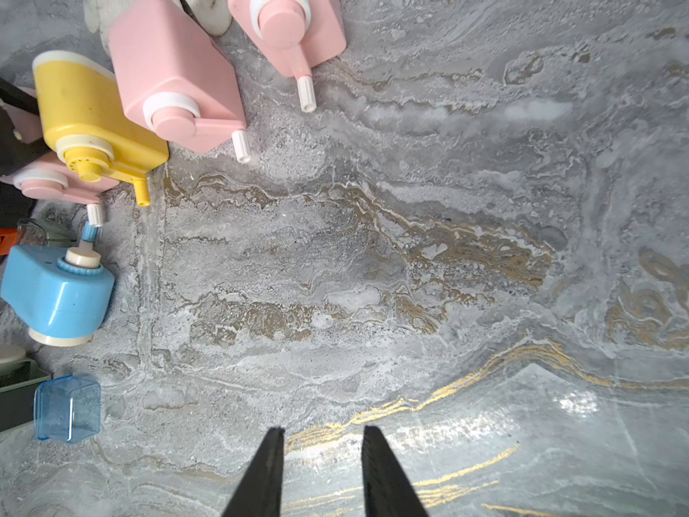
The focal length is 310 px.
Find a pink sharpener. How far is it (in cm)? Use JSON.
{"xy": [175, 75], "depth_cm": 19.2}
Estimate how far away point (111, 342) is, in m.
0.316
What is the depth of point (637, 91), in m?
0.172
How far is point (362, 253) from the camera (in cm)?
22.4
